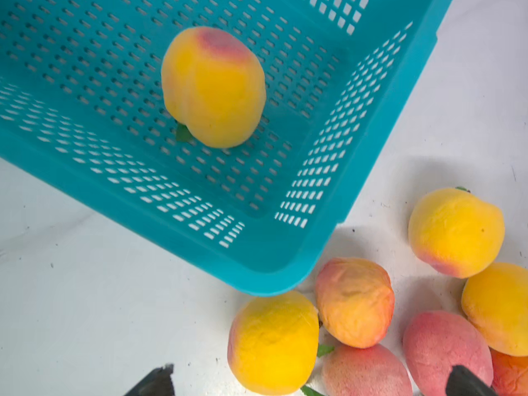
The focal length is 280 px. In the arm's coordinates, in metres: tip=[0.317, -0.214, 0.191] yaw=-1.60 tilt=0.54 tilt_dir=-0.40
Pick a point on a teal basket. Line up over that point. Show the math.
Teal basket: at (27, 55)
Spot straight below the gripper: (269, 298)
Error right in the picture ≈ -0.192 m
Error up in the picture ≈ 0.182 m
Picture right, in the arm's axes = (cos(yaw), sin(yaw)) = (cos(-1.60), sin(-1.60)) = (-0.029, -1.000)
Picture up, in the arm's axes = (-sin(yaw), cos(yaw)) = (1.000, -0.029)
Move = error right × picture right + error up × picture up = -0.192 × (-0.029, -1.000) + 0.182 × (1.000, -0.029) = (0.188, 0.187) m
Target = tip + move = (0.317, -0.214) + (0.188, 0.187) = (0.505, -0.027) m
Length of the move = √(0.188² + 0.187²) = 0.265 m
Lined up before moving (within 0.02 m)? 0.265 ≥ 0.02, so no
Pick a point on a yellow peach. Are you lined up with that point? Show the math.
Yellow peach: at (212, 74)
Spot straight below the gripper: (269, 298)
Error right in the picture ≈ -0.039 m
Error up in the picture ≈ 0.146 m
Picture right, in the arm's axes = (cos(yaw), sin(yaw)) = (cos(-1.60), sin(-1.60)) = (-0.029, -1.000)
Picture up, in the arm's axes = (-sin(yaw), cos(yaw)) = (1.000, -0.029)
Move = error right × picture right + error up × picture up = -0.039 × (-0.029, -1.000) + 0.146 × (1.000, -0.029) = (0.147, 0.035) m
Target = tip + move = (0.317, -0.214) + (0.147, 0.035) = (0.464, -0.179) m
Length of the move = √(0.147² + 0.035²) = 0.151 m
Lined up (within 0.02 m)? 0.151 ≥ 0.02, so no
